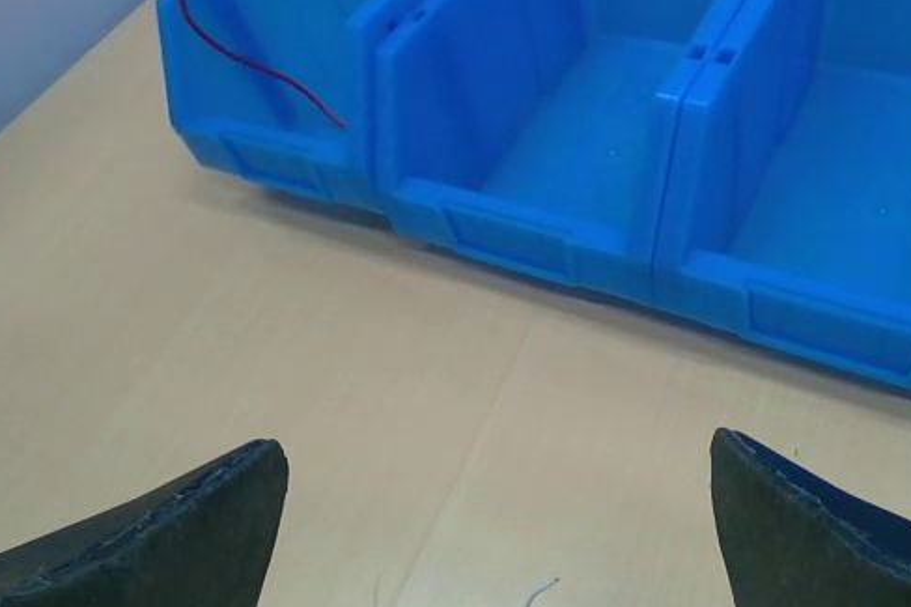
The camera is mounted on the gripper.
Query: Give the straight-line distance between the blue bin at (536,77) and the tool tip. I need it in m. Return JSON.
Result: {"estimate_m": 0.366}
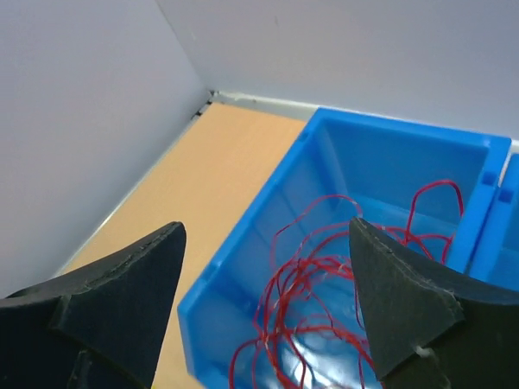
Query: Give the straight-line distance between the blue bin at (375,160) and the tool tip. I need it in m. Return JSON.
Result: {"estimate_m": 0.195}
